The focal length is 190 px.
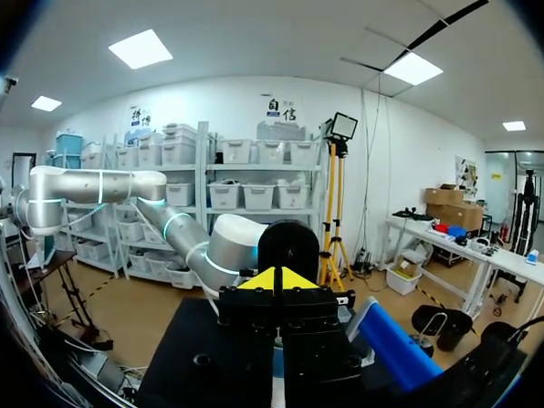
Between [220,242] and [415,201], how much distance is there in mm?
3300

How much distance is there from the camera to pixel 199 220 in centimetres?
180.0

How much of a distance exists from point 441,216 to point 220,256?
335.4 centimetres

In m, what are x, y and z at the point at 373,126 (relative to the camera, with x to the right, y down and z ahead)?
(1.445, -1.106, 2.314)

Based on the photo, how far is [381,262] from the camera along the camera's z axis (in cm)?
237.3

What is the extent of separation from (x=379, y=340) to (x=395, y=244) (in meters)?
2.893

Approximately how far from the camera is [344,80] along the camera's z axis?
2.096m

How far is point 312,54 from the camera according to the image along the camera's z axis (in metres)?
1.597

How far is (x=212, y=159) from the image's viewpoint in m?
1.969

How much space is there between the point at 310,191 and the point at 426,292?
1957mm

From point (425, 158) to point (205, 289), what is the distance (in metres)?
3.591

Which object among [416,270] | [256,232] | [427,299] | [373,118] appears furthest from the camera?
[373,118]

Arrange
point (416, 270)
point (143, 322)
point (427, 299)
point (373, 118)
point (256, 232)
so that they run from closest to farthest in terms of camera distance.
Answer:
point (256, 232)
point (143, 322)
point (427, 299)
point (416, 270)
point (373, 118)

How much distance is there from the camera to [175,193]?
1778mm

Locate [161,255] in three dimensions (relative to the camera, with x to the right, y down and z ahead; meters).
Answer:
(-1.350, 0.624, 2.006)

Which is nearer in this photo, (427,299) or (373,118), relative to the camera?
(427,299)

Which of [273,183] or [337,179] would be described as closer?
[273,183]

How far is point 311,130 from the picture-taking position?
89.39 inches

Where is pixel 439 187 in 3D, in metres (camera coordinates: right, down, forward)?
(3.085, -0.284, 2.548)

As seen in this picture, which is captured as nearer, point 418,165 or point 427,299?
point 427,299

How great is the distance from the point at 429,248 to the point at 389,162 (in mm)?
1513

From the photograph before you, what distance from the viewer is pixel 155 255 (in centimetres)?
196.8

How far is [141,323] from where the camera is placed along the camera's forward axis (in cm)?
119.2
